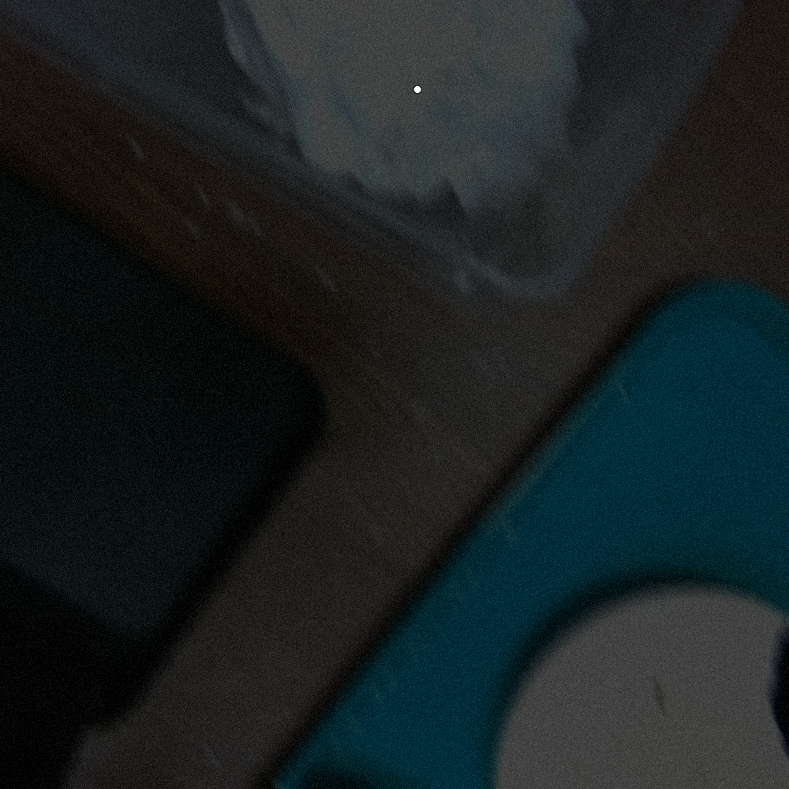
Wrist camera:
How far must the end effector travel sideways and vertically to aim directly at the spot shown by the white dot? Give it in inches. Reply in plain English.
0.3 inches to the left and 2.2 inches up, then it's aligned.
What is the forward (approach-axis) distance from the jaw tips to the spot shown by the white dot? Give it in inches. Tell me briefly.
About 10.0 inches along the axis.
